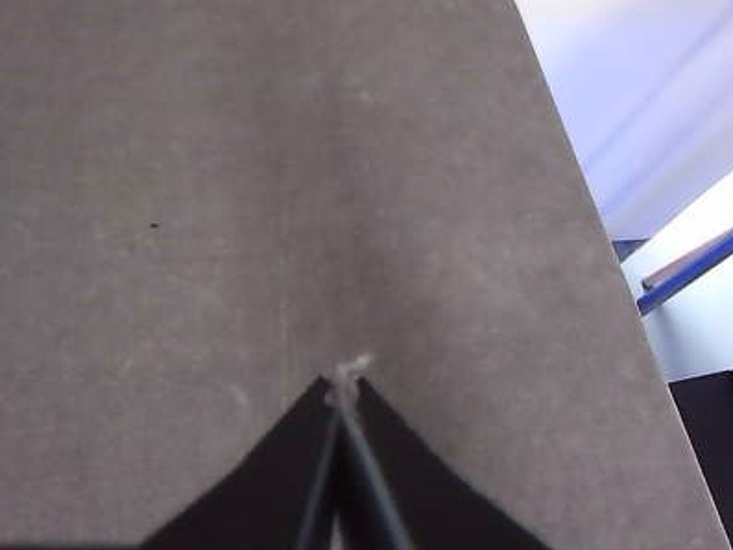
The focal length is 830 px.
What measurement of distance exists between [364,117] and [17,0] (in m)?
0.283

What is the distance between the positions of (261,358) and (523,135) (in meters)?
0.329

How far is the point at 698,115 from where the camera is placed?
126.2 centimetres

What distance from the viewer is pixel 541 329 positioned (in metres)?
0.646

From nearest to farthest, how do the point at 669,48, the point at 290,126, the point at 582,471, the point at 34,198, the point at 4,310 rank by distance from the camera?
the point at 4,310
the point at 34,198
the point at 582,471
the point at 290,126
the point at 669,48

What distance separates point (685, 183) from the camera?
59.03 inches

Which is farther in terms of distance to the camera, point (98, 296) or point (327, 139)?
point (327, 139)

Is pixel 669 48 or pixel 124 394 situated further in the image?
pixel 669 48

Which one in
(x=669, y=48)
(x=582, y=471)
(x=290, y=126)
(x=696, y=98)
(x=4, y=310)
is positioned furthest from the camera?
(x=696, y=98)

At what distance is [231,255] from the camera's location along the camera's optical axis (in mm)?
586

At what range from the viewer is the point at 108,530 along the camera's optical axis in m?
0.481

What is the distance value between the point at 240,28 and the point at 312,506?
25.41 inches

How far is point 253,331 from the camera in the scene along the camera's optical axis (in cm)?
56.6

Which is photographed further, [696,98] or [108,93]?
[696,98]

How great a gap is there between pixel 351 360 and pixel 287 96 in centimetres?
22.9

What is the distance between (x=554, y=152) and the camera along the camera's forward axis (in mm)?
740

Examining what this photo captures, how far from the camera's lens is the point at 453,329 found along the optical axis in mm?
619

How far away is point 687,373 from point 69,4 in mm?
1415

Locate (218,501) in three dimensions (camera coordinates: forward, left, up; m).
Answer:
(0.090, 0.016, -0.024)

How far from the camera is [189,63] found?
2.141 ft

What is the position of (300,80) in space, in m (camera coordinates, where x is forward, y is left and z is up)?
(0.682, 0.055, 0.162)

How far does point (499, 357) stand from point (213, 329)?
213 mm

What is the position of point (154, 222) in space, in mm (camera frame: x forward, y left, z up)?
(578, 148, 37)
